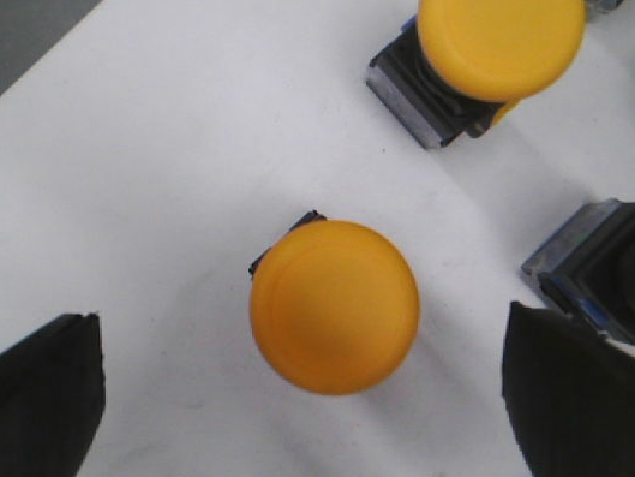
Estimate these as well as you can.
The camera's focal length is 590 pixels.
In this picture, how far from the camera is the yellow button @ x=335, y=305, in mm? approx. 132 millimeters
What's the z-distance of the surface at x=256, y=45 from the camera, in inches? approx. 8.1 inches
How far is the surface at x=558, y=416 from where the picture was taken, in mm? approx. 89 millimeters
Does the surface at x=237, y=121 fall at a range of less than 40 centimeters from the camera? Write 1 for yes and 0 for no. 1
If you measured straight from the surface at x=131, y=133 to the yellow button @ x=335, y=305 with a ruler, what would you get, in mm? approx. 111 millimeters
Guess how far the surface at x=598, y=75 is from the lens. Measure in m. approx. 0.210 meters
